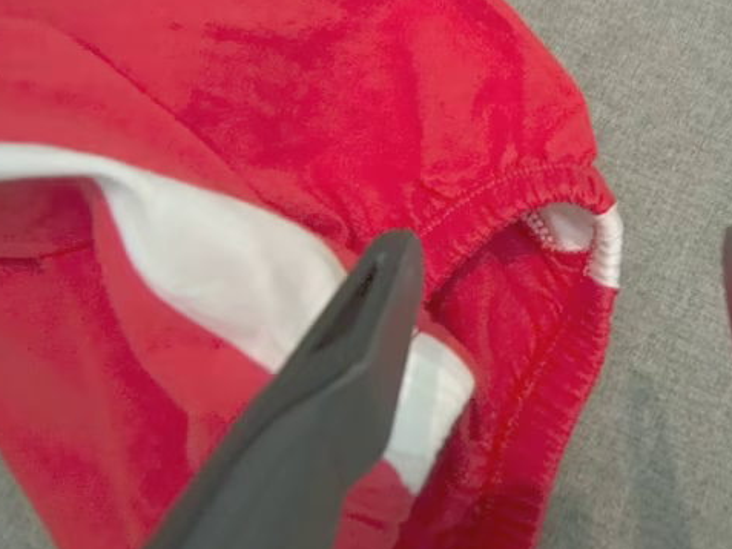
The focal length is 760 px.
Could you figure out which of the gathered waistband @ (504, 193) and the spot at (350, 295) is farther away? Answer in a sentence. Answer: That's the gathered waistband @ (504, 193).
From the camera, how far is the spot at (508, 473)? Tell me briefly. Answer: Depth: 18.5 centimetres.
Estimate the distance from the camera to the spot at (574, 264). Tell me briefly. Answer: Approximately 19.1 centimetres.
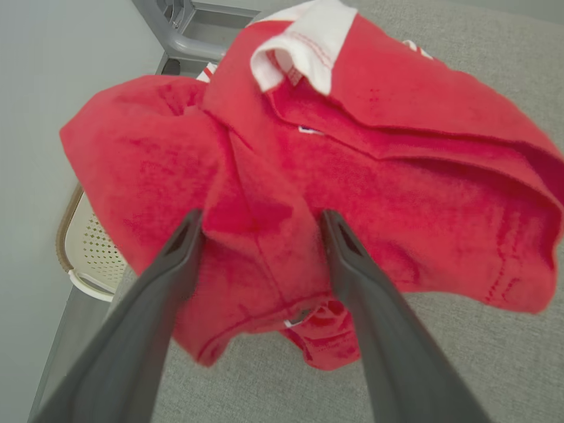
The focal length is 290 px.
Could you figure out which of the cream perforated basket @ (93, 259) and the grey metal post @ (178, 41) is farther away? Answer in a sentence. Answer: That's the grey metal post.
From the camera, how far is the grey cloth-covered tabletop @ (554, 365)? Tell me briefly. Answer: Depth: 16.4 centimetres.
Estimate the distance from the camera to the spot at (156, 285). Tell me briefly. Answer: Approximately 7.1 centimetres.
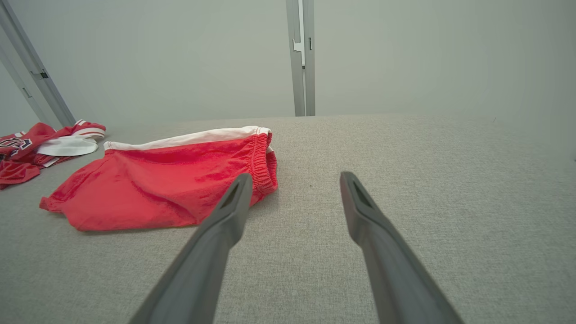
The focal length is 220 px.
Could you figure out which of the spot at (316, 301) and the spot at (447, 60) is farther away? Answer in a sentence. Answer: That's the spot at (447, 60).
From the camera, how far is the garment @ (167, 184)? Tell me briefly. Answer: Depth: 26.6 centimetres.
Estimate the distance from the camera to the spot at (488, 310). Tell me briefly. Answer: Approximately 16.2 centimetres.
